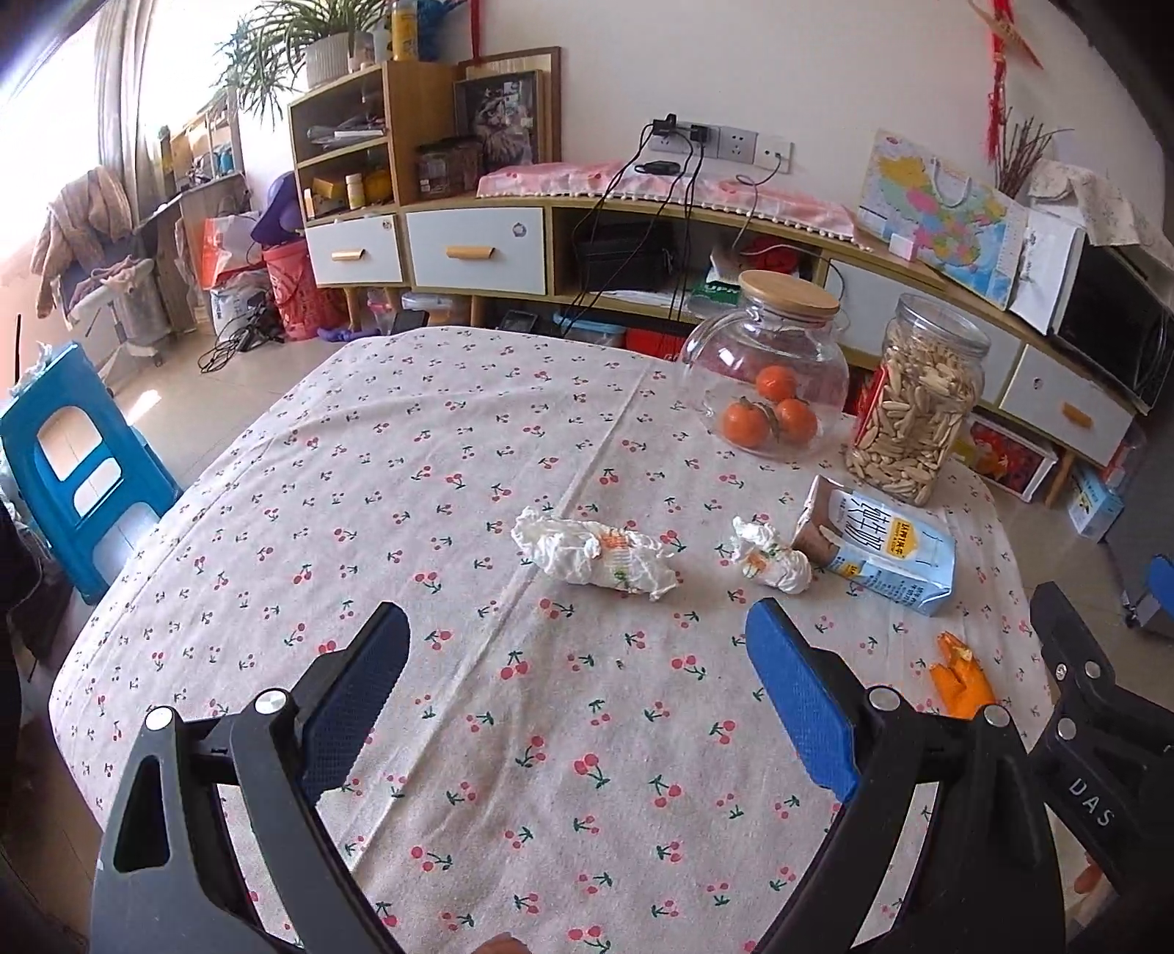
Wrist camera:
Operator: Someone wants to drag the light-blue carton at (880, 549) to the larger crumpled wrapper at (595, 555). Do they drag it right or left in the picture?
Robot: left
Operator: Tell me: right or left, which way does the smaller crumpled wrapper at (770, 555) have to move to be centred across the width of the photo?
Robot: left
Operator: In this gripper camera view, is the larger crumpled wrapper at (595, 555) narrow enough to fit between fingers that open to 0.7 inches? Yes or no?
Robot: no
